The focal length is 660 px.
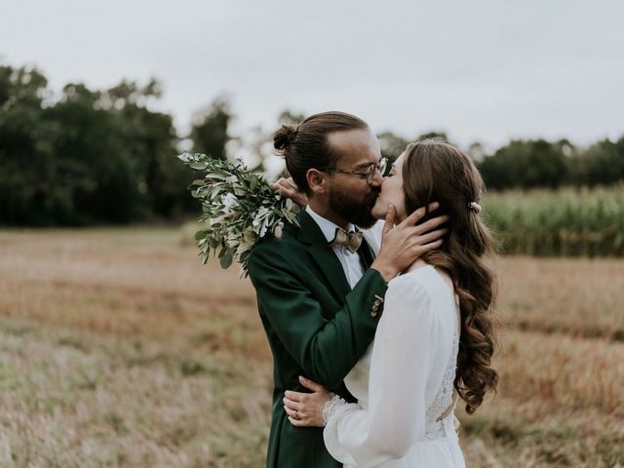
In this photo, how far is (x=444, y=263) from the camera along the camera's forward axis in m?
2.24

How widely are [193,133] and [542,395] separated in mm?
62656

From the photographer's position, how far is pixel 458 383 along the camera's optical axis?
255 cm

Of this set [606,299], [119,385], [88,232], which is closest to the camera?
[119,385]

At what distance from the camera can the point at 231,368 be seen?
7.04 metres

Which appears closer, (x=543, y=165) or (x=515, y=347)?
(x=515, y=347)

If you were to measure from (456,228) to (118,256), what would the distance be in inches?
717

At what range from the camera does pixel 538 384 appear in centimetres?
571

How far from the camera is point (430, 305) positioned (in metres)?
2.03

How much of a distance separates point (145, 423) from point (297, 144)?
135 inches

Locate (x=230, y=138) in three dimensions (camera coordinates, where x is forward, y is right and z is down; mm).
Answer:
(66125, -8205, -9581)

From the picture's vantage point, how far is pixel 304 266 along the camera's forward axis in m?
2.54

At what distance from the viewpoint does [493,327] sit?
2.47 meters

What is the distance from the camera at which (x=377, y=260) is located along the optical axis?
2342 mm

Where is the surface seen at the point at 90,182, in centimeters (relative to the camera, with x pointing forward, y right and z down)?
(5081, -1718, -396)

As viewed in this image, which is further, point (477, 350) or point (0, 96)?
point (0, 96)

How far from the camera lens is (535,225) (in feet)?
51.8

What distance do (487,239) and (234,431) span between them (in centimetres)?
343

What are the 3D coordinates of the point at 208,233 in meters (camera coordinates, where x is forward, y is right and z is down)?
(2.89, -0.46, 0.00)

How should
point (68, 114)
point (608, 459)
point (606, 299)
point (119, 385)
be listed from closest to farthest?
1. point (608, 459)
2. point (119, 385)
3. point (606, 299)
4. point (68, 114)

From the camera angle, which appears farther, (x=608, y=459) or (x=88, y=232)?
(x=88, y=232)

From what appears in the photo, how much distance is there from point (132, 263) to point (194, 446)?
1293 centimetres

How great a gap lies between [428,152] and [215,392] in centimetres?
450
